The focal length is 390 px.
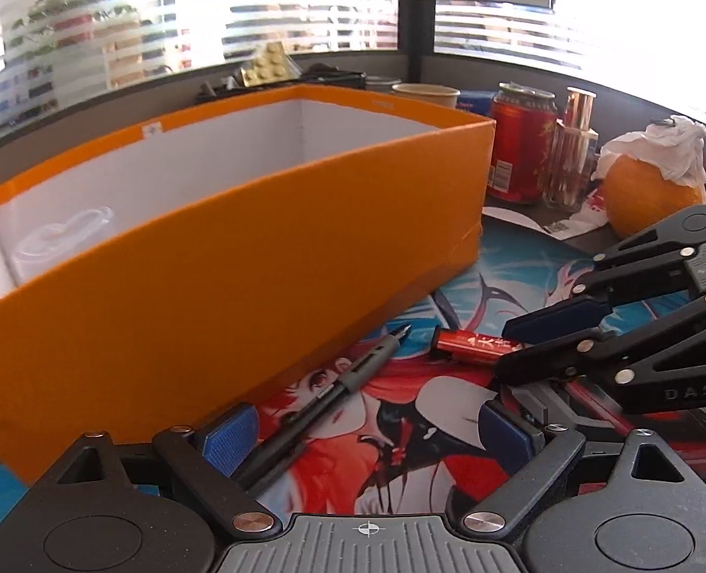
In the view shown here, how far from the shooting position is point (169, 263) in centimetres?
11.2

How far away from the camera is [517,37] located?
48.3cm

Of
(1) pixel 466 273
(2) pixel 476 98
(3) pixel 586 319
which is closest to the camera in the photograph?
(3) pixel 586 319

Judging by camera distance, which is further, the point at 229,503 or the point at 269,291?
the point at 269,291

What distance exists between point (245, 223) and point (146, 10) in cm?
37.5

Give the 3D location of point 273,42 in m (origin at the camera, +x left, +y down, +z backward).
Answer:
(0.106, -0.318, -0.433)

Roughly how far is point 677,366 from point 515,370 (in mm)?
80

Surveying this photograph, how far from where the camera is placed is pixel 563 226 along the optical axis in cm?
32.8

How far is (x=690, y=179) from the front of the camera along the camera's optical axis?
0.228 metres

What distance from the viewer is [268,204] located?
12.9 cm

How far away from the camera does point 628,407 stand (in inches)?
4.65

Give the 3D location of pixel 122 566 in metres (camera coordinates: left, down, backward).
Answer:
(0.036, 0.042, -0.041)

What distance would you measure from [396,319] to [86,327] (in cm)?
16.4

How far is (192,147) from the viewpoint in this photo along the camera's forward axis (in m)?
0.282

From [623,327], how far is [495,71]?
1.615 ft

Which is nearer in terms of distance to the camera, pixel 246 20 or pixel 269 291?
pixel 269 291

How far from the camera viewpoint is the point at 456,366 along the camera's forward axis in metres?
0.195

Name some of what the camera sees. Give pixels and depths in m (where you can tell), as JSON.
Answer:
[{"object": "red can", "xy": [519, 142], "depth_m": 0.322}, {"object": "glass bottle", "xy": [572, 154]}, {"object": "black pen", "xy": [325, 406], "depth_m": 0.169}, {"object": "orange box", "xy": [210, 285], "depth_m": 0.126}]
